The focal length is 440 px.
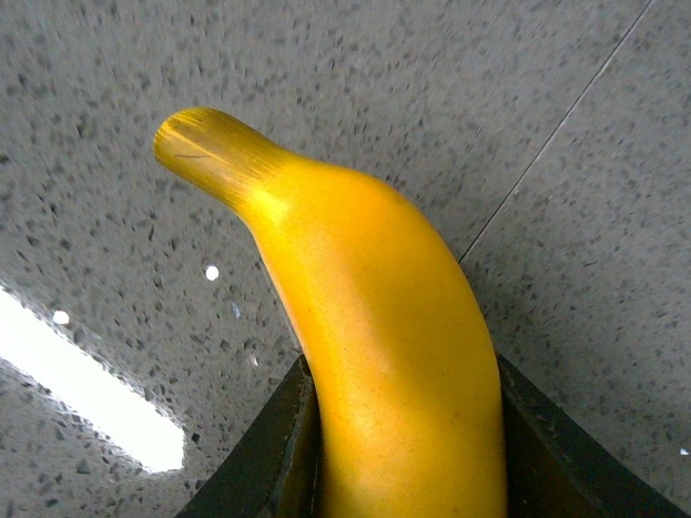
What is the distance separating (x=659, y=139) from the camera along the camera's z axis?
147 millimetres

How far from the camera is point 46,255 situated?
0.11 metres

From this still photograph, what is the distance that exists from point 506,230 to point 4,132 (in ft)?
0.46

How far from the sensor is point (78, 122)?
4.64 inches

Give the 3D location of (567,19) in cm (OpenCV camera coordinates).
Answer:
(7.6, -8.2, 15.0)

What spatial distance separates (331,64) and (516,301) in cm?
8.9

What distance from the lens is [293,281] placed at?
0.08 m

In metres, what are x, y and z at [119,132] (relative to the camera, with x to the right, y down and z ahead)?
(-0.061, -0.034, 0.119)

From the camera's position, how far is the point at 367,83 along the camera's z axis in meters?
0.13

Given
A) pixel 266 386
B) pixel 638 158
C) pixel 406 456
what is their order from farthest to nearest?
pixel 638 158
pixel 266 386
pixel 406 456

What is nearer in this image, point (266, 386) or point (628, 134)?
point (266, 386)

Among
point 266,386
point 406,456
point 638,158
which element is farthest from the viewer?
point 638,158

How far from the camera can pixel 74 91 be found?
119 millimetres

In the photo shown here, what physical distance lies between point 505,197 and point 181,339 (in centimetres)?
10.1

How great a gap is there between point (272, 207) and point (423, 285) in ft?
0.10

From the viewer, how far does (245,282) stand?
0.384 ft

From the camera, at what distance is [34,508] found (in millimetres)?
101

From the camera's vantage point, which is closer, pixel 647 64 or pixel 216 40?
pixel 216 40

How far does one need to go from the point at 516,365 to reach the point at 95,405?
0.366 feet

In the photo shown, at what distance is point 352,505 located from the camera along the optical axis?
0.232ft

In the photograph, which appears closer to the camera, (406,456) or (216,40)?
(406,456)

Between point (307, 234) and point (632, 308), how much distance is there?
0.11 metres

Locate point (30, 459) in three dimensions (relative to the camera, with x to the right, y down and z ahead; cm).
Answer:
(-7.4, 4.7, 10.2)
